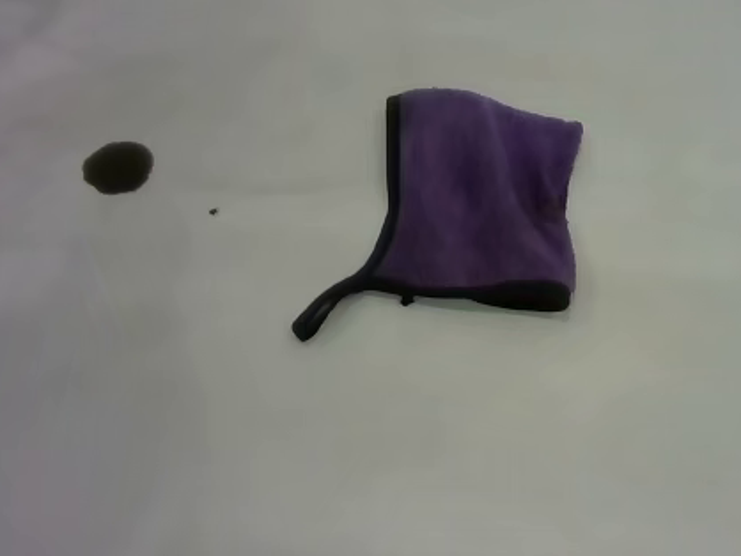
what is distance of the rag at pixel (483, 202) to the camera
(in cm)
Around 56.9cm
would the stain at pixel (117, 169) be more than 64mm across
Nope
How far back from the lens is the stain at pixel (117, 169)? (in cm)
Around 58.5cm
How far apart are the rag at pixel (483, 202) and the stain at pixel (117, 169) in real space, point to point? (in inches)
Around 7.8in
